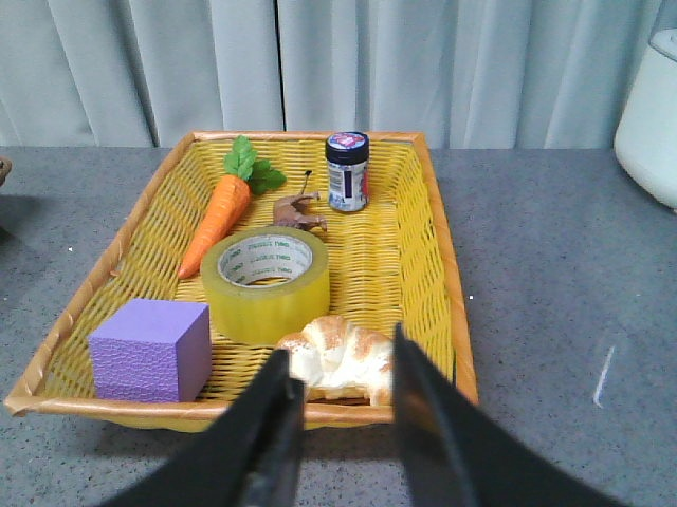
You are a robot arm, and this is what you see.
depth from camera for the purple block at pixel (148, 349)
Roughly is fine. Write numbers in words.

three hundred thirty-two millimetres

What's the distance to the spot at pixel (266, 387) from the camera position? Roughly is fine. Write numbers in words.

ninety-three millimetres

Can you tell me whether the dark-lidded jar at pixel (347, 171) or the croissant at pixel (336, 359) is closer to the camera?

the croissant

